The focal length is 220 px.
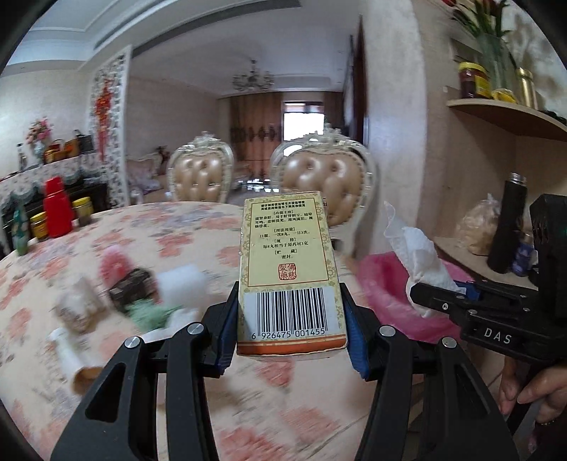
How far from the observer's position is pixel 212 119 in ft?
15.956

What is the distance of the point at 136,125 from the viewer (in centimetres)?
270.7

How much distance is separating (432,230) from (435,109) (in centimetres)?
32.9

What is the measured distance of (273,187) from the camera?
1133 mm

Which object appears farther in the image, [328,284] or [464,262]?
[464,262]

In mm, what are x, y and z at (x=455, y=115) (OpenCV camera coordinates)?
(431, -302, 364)

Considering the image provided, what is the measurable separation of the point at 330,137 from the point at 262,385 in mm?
1116

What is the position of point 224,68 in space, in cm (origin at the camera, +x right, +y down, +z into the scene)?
(-116.7, -315.6, 315.1)

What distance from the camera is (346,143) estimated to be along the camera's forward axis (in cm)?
102.0

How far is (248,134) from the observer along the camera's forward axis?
529.8 centimetres

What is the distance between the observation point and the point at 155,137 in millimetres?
3191

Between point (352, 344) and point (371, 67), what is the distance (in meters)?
1.552

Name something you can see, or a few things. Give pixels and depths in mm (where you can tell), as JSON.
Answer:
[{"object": "yellow medicine box", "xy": [289, 270], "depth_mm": 109}, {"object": "bin", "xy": [393, 294]}, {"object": "towel", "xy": [415, 255], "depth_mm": 153}, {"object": "black flask", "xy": [505, 223]}, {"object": "red container", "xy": [57, 207]}, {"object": "floral table", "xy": [198, 227], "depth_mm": 615}]

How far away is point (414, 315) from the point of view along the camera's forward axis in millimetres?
258

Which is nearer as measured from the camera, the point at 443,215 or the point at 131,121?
the point at 443,215

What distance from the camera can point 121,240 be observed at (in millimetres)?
518

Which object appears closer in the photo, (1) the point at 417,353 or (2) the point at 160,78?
(1) the point at 417,353
